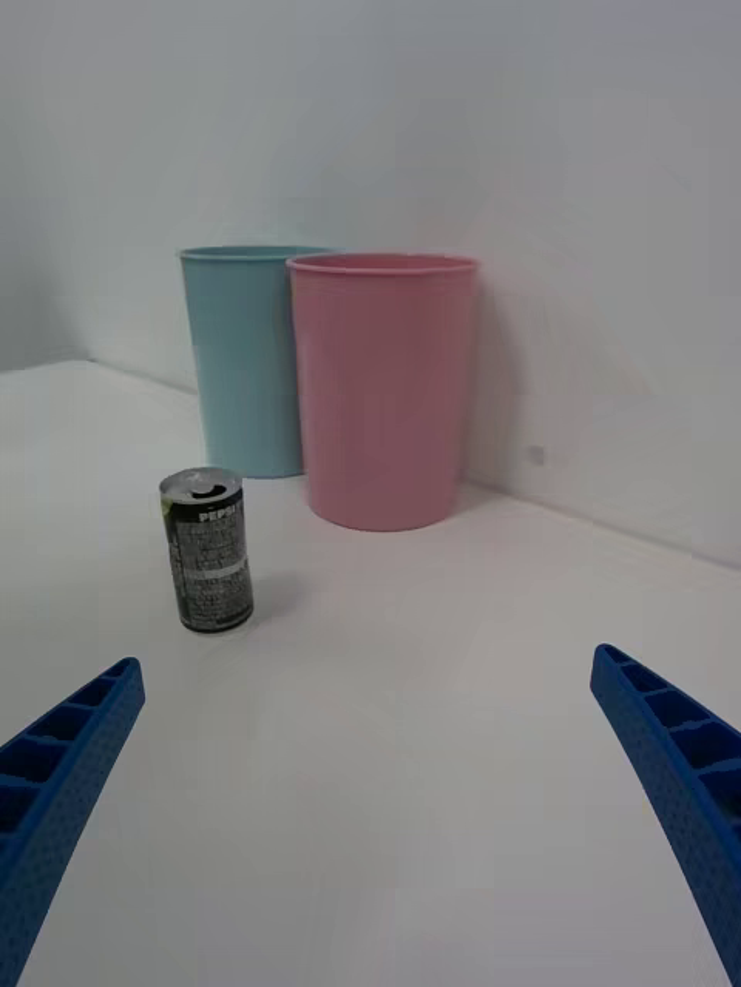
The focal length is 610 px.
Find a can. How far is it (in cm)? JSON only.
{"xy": [207, 552], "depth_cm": 38.4}
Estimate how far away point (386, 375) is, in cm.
48.2
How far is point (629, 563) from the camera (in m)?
0.494
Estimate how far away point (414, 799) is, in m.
0.298
